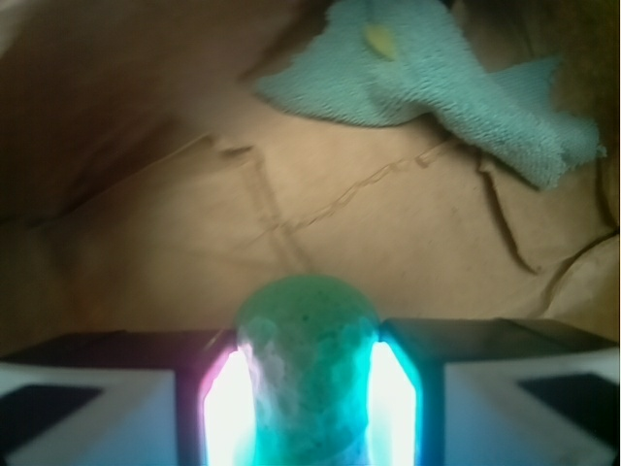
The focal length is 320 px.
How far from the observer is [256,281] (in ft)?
0.502

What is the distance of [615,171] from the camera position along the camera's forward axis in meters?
0.147

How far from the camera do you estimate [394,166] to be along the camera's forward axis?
0.154 meters

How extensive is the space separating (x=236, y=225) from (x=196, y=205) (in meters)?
0.021

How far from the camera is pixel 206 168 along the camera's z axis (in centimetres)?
15.2

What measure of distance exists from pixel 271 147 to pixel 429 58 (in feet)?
0.252

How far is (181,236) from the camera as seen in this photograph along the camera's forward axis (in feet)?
0.500

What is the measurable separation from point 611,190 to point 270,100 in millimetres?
184

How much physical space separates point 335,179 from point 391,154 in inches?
1.19

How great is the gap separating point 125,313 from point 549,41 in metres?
0.250

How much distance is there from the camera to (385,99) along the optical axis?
14.0 centimetres

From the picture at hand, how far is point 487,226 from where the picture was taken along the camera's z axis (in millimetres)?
158

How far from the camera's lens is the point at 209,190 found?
0.152 metres

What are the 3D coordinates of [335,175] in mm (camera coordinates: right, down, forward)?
(19, -30, 153)

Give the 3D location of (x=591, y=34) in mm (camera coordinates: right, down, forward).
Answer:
(141, -97, 129)

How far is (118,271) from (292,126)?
0.109 m

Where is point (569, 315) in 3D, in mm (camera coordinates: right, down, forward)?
(139, 39, 151)

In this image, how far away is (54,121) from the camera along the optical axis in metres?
0.108
